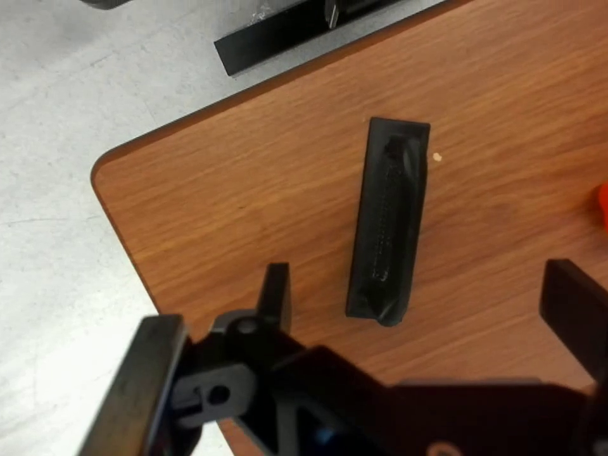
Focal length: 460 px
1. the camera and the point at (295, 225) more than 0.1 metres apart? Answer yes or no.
yes
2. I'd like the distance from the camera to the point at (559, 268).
0.147 metres
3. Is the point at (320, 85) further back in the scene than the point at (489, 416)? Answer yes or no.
yes
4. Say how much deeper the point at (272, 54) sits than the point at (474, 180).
0.651 metres
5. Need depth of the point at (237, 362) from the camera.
0.109 metres
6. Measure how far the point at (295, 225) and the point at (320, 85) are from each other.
0.081 metres
